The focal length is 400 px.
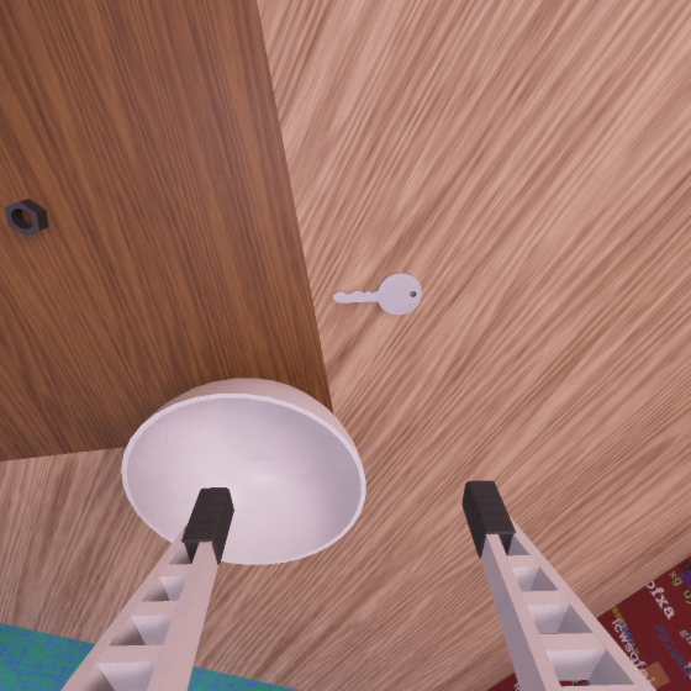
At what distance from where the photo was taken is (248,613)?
0.420m

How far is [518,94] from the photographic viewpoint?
0.201 metres

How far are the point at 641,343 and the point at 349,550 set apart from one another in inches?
11.45

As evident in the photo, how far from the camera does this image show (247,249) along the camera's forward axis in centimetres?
23.6

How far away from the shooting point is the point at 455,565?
38.7 centimetres

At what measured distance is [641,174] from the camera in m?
0.220

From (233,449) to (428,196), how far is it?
0.730 feet

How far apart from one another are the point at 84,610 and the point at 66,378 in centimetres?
29.1

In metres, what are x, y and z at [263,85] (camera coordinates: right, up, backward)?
(-0.040, 0.127, -0.197)

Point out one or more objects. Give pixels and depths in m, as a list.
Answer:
- nut (19, 220): 0.221 m
- bowl (251, 457): 0.309 m
- key (388, 294): 0.248 m

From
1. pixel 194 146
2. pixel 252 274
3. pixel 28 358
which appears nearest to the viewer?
pixel 194 146

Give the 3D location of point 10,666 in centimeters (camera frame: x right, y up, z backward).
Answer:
(-36.6, -35.2, -44.2)

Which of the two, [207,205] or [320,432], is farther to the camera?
[320,432]

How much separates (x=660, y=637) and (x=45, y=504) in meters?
0.566

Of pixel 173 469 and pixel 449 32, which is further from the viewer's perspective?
pixel 173 469

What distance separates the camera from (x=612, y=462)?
0.324 meters

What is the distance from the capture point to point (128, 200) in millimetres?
221

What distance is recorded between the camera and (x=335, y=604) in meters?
0.414
